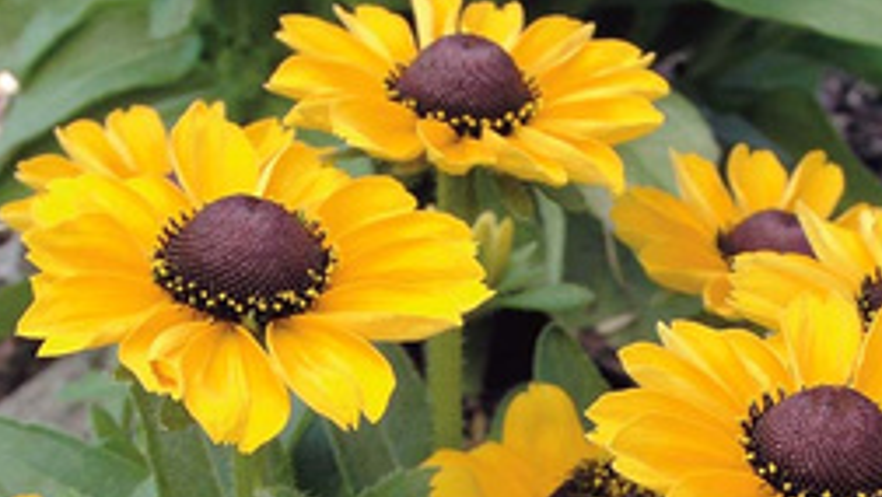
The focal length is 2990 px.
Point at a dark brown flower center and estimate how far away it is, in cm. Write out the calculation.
Position in the image: (243, 260)
Edges: (155, 257), (330, 264)
Apparent size = √((330 - 155)² + (264 - 257)²) = 175 px
True size ≈ 3.0 cm
Distance = focal length · true size / apparent size = 2990 · 3.0 / 175 = 51.3 cm
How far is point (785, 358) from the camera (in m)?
0.498
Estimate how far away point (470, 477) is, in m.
0.586
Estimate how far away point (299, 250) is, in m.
0.510
